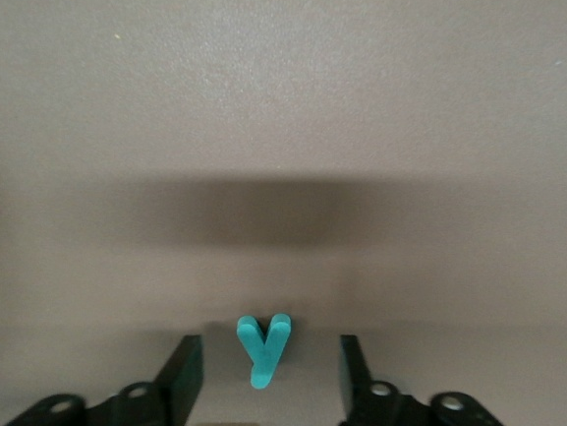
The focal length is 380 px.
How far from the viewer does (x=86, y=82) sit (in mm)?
150

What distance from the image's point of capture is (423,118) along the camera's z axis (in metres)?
0.154

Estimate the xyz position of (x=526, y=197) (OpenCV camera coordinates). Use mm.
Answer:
(106, -7, 162)

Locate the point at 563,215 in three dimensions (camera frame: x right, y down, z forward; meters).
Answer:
(0.124, 0.001, 0.164)

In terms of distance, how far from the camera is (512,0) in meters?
0.146

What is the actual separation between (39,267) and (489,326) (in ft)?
0.666

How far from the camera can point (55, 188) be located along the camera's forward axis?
158 mm

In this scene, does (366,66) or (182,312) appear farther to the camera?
(182,312)

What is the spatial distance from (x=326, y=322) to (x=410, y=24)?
130 millimetres

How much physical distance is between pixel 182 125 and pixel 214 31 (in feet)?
0.125

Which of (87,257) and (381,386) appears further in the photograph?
(87,257)

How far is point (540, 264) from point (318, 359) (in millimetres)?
110

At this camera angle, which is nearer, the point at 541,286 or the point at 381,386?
the point at 381,386

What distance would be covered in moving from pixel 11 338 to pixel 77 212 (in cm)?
6.7

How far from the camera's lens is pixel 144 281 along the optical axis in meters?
0.167

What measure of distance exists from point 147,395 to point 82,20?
136 millimetres

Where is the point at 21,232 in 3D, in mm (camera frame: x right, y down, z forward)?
(-110, 8, 162)

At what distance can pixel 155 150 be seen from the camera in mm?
156

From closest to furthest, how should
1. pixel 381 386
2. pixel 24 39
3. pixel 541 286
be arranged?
pixel 381 386
pixel 24 39
pixel 541 286

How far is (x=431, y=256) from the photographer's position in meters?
0.166

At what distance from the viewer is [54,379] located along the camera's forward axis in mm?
177

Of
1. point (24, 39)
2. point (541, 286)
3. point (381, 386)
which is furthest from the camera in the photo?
point (541, 286)

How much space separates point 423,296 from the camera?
0.559ft
